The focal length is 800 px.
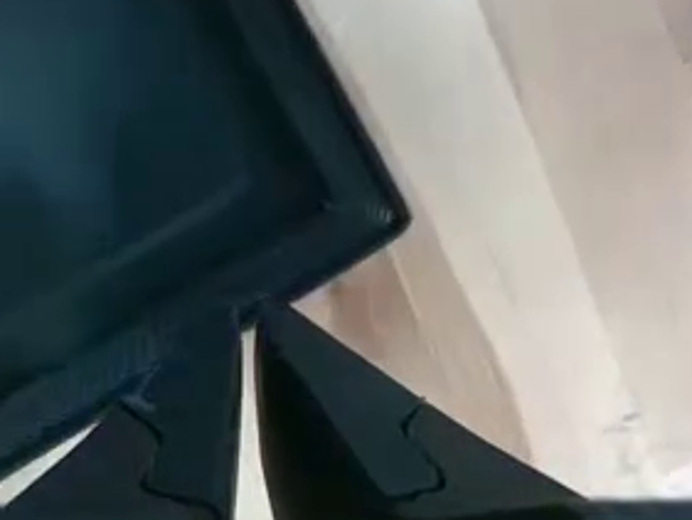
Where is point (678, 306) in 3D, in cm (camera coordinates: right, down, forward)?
(8.2, 1.1, 22.4)

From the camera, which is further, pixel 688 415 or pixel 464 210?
pixel 688 415

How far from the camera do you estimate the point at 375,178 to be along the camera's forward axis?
193 millimetres

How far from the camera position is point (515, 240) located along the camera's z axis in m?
0.209

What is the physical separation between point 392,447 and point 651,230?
0.549ft

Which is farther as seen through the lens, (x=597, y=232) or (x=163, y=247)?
(x=597, y=232)

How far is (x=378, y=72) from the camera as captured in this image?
0.193 meters

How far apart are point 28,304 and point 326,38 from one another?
9.2 centimetres

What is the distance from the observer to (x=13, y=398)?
0.560 ft

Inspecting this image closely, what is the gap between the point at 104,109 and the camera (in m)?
0.171

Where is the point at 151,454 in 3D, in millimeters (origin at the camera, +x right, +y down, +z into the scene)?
(-16, 16, 64)

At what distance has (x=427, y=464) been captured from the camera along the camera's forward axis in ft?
0.220

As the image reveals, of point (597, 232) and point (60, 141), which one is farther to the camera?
point (597, 232)

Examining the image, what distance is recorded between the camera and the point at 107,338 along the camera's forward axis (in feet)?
0.582

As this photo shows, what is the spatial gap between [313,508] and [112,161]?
11.5 cm

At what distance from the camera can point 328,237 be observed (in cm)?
18.8

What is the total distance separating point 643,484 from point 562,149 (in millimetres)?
90

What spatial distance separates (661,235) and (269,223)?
0.101 m

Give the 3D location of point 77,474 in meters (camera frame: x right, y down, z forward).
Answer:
(-0.021, 0.017, 0.060)

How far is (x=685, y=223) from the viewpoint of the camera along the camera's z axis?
0.222 meters

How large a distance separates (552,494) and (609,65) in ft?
0.544

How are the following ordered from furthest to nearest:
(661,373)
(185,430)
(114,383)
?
(661,373) > (114,383) > (185,430)

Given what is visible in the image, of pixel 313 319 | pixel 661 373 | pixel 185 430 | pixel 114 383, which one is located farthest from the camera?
pixel 661 373
